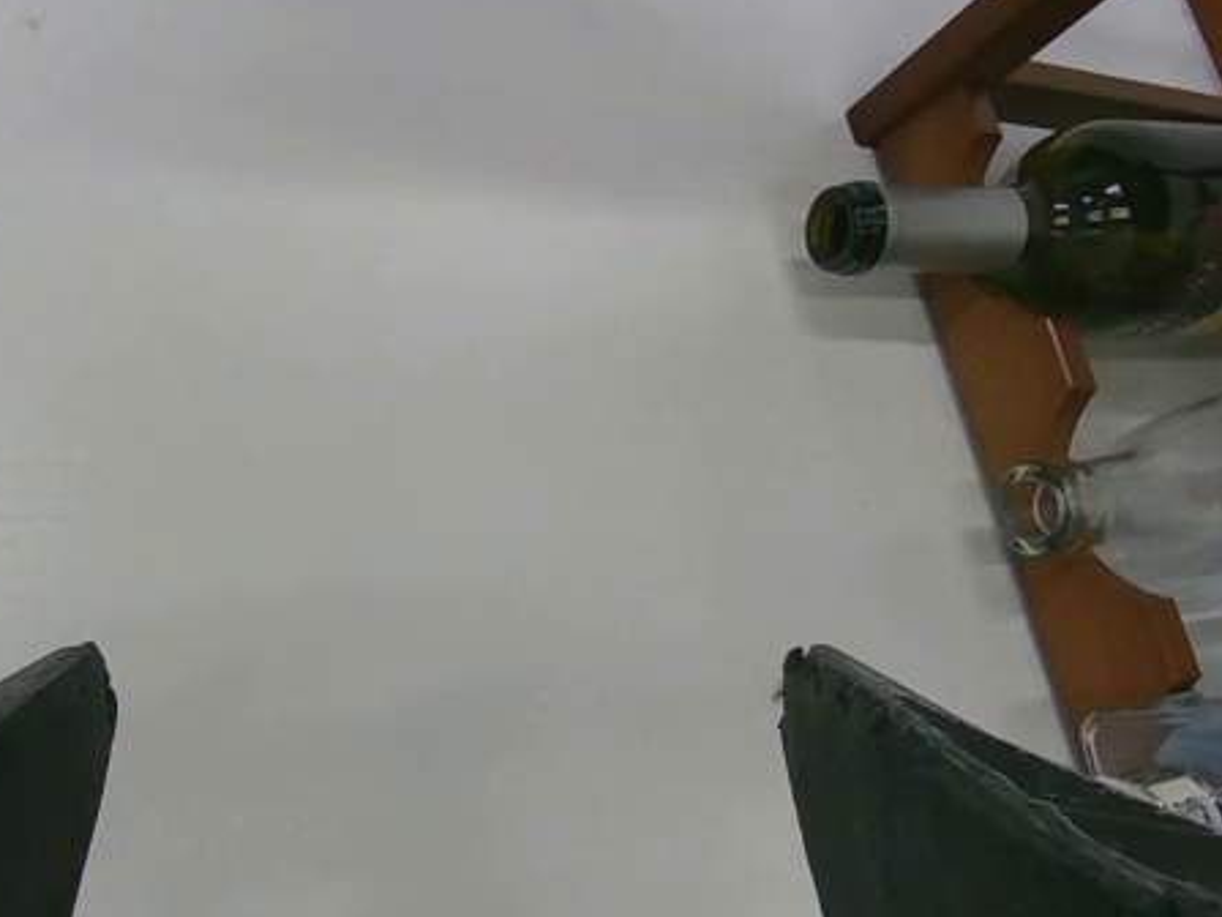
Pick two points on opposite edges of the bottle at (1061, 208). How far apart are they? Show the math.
Physical span ≈ 6.4 cm
Edges: (1061, 132), (1061, 317)
Span in the image = 317 - 132 = 185 px
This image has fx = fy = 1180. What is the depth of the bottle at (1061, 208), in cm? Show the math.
Distance from the camera = focal length × physical span / span in the image = 1180 × 6.4 / 185 = 40.8 cm
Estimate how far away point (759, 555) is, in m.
0.348
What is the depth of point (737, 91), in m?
0.413
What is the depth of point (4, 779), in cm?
11.3
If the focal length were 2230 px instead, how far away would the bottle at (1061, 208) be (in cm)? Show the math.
Distance from the camera = focal length × physical span / span in the image = 2230 × 6.4 / 185 = 77.1 cm
